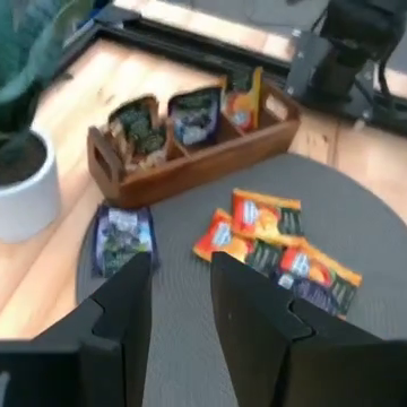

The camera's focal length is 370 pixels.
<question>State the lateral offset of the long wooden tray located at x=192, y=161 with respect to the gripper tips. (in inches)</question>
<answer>Right: 1.3in</answer>
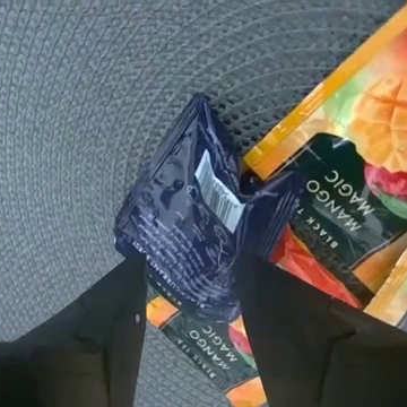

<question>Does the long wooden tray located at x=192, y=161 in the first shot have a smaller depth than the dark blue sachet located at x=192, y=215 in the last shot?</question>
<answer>No</answer>
